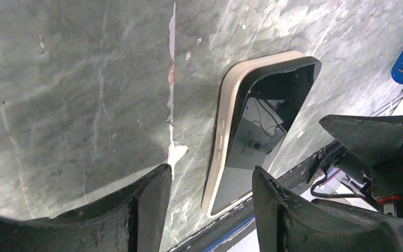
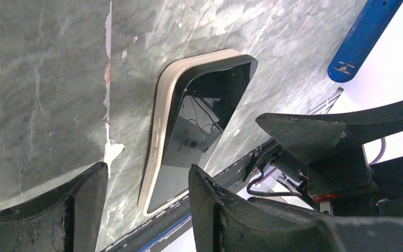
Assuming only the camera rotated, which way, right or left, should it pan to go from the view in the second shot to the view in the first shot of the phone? Left
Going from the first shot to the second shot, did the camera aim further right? Yes
